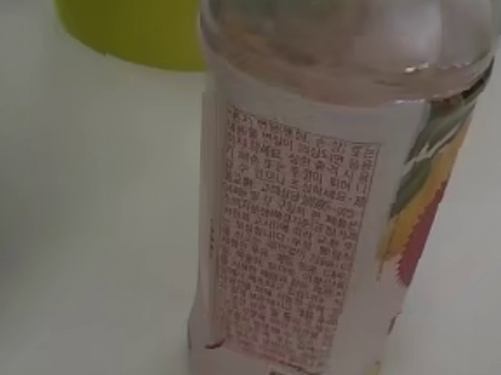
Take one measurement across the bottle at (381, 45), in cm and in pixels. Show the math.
Real size ≈ 6.1 cm
Edges: (202, 39), (494, 49)
Size in the image = √((494 − 202)² + (49 − 39)²) = 292 px
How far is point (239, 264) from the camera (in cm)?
17.6
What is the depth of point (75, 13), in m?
0.37
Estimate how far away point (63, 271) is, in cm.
27.0
